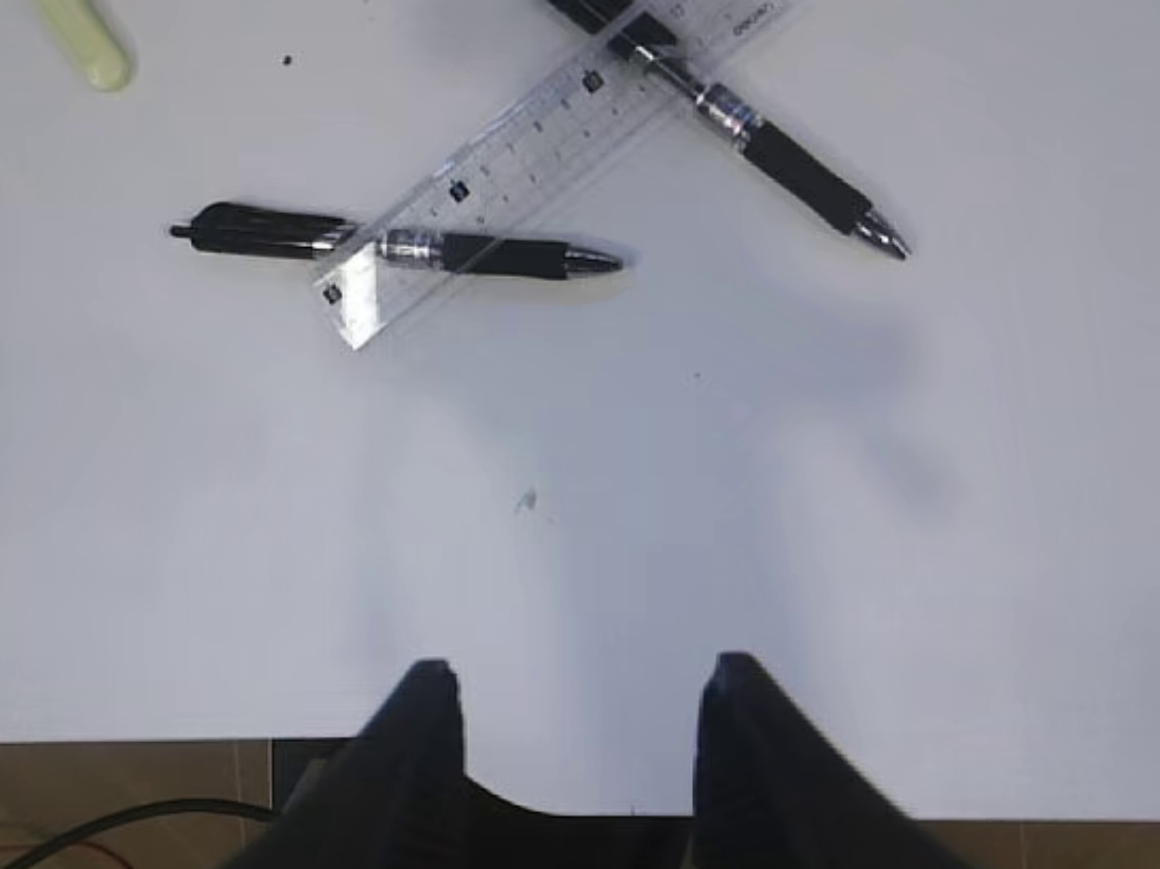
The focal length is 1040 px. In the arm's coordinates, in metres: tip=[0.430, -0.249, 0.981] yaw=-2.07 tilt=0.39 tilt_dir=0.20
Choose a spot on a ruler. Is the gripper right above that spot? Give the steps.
Ruler: at (547, 143)
Spot straight below the gripper: (727, 476)
Error right in the picture ≈ -0.054 m
Error up in the picture ≈ 0.096 m
Picture right, in the arm's axes = (cos(yaw), sin(yaw)) = (cos(-2.07), sin(-2.07)) = (-0.479, -0.878)
Picture up, in the arm's axes = (-sin(yaw), cos(yaw)) = (0.878, -0.479)
Move = error right * picture right + error up * picture up = -0.054 * (-0.479, -0.878) + 0.096 * (0.878, -0.479) = (0.110, 0.001) m
Goal = tip + move = (0.430, -0.249) + (0.110, 0.001) = (0.540, -0.248) m
Length of the move = sqrt(0.110^2 + 0.001^2) = 0.110 m
Lined up (within 0.02 m)? 0.110 >= 0.02, so no
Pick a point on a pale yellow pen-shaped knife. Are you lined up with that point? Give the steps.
Pale yellow pen-shaped knife: at (107, 58)
Spot straight below the gripper: (727, 476)
Error right in the picture ≈ -0.202 m
Error up in the picture ≈ 0.129 m
Picture right, in the arm's axes = (cos(yaw), sin(yaw)) = (cos(-2.07), sin(-2.07)) = (-0.479, -0.878)
Picture up, in the arm's axes = (-sin(yaw), cos(yaw)) = (0.878, -0.479)
Move = error right * picture right + error up * picture up = -0.202 * (-0.479, -0.878) + 0.129 * (0.878, -0.479) = (0.210, 0.116) m
Goal = tip + move = (0.430, -0.249) + (0.210, 0.116) = (0.640, -0.133) m
Length of the move = sqrt(0.210^2 + 0.116^2) = 0.240 m
Lined up (within 0.02 m)? 0.240 >= 0.02, so no
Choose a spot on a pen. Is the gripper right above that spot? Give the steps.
Pen: at (646, 43)
Spot straight below the gripper: (727, 476)
Error right in the picture ≈ -0.024 m
Error up in the picture ≈ 0.122 m
Picture right, in the arm's axes = (cos(yaw), sin(yaw)) = (cos(-2.07), sin(-2.07)) = (-0.479, -0.878)
Picture up, in the arm's axes = (-sin(yaw), cos(yaw)) = (0.878, -0.479)
Move = error right * picture right + error up * picture up = -0.024 * (-0.479, -0.878) + 0.122 * (0.878, -0.479) = (0.119, -0.037) m
Goal = tip + move = (0.430, -0.249) + (0.119, -0.037) = (0.549, -0.286) m
Length of the move = sqrt(0.119^2 + (-0.037)^2) = 0.125 m
Lined up (within 0.02 m)? 0.125 >= 0.02, so no
